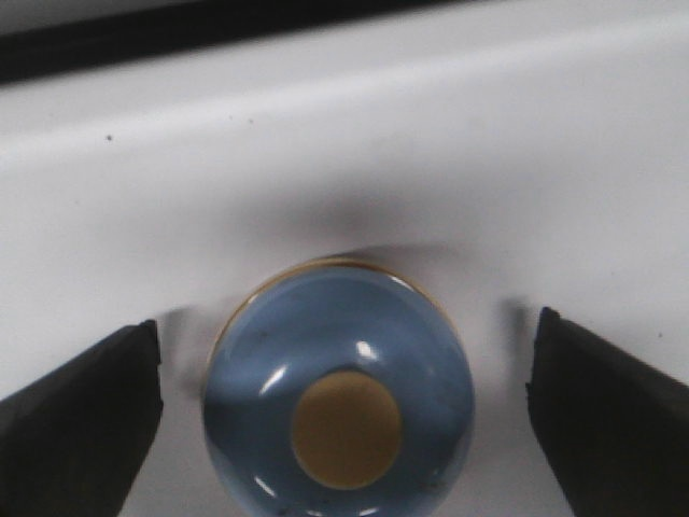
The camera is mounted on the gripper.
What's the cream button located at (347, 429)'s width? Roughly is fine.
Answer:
0.02 metres.
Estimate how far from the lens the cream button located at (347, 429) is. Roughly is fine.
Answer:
0.10 metres.
